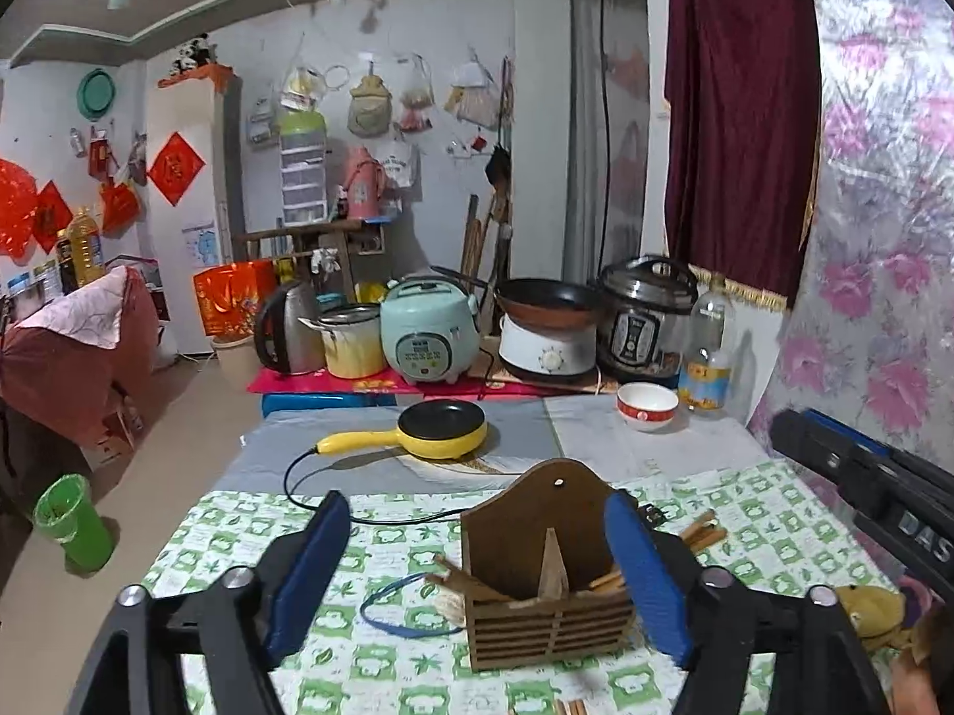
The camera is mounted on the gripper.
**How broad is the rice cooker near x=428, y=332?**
202 mm

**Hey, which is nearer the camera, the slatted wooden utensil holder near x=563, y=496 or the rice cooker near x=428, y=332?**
the slatted wooden utensil holder

